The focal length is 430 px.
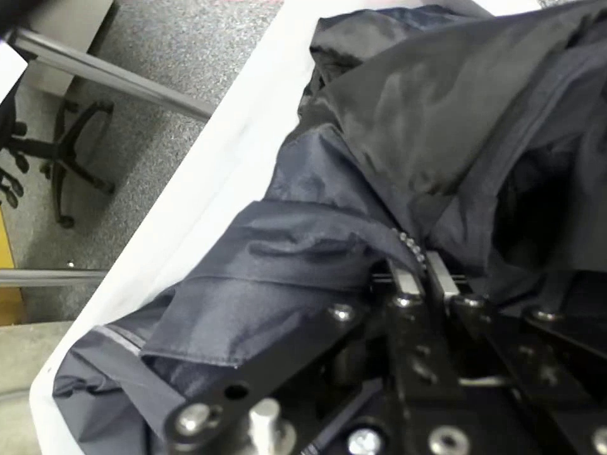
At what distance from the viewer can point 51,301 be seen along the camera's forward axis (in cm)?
222.4

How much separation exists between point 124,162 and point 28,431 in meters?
1.055

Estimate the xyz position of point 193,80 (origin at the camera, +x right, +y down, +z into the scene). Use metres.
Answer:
(-0.405, -0.548, 1.637)

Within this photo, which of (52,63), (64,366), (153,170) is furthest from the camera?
(153,170)

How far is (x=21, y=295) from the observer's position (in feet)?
8.046

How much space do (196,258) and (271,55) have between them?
0.221m

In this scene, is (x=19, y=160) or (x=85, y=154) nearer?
(x=19, y=160)

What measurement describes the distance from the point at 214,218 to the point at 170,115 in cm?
141.1

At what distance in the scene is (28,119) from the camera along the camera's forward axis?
2.404 metres

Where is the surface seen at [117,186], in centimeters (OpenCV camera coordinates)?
(-79.3, -17.5, 190.3)

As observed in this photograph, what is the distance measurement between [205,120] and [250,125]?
869mm

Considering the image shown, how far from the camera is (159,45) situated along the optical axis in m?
1.805

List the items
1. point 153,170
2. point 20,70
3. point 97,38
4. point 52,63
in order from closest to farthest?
point 20,70, point 52,63, point 153,170, point 97,38

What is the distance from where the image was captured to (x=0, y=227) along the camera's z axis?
2.661 m

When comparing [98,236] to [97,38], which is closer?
[98,236]

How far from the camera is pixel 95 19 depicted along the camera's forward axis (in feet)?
6.749

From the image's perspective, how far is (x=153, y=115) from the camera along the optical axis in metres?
1.780

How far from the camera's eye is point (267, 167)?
0.405m

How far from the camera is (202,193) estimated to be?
1.317 ft

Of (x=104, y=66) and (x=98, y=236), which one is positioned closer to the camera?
(x=104, y=66)

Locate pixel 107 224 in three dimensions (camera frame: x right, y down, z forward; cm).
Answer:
(-84.0, -1.5, 192.0)

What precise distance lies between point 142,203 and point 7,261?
4.325 ft

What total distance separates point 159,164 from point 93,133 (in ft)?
1.913
